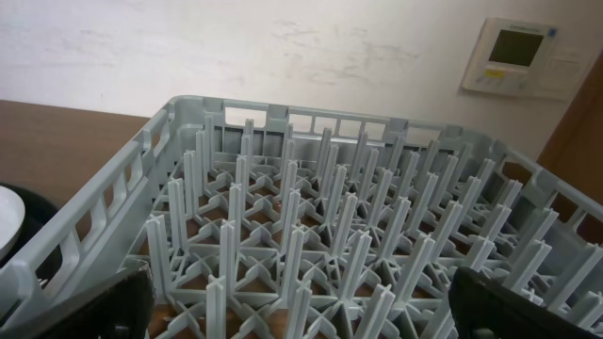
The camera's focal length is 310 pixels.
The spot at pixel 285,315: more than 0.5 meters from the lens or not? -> no
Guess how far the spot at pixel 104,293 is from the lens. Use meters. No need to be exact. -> around 0.07 meters
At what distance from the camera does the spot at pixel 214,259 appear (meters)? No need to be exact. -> around 0.29 meters
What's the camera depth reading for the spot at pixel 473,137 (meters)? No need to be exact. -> around 0.50 meters
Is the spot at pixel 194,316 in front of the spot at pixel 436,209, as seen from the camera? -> yes
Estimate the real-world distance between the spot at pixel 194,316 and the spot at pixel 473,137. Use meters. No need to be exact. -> around 0.48 meters
